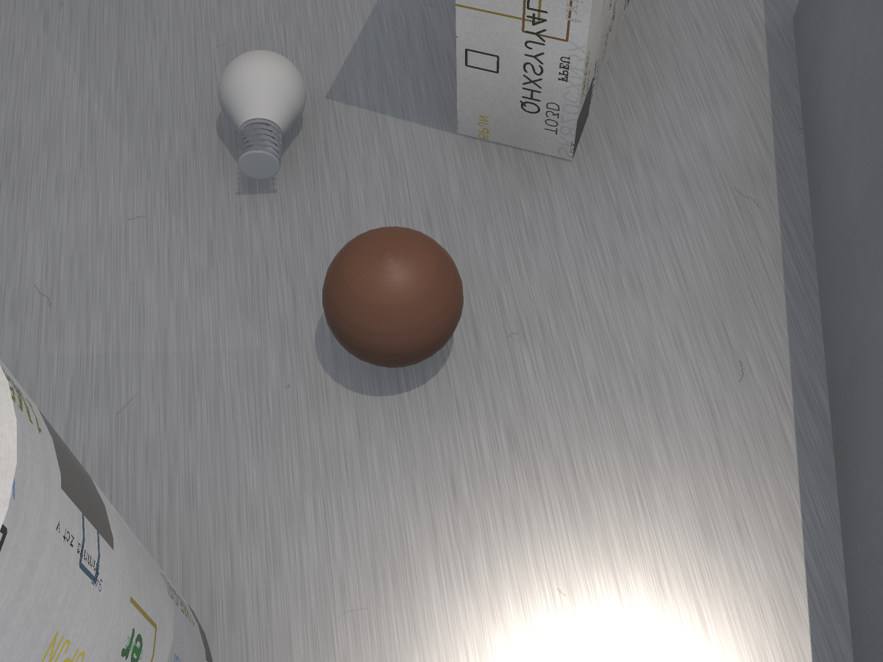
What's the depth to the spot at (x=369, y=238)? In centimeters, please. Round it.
25 cm
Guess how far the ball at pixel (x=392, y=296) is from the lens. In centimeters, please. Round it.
24 cm
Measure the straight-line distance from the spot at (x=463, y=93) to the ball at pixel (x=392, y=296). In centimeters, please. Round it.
8 cm
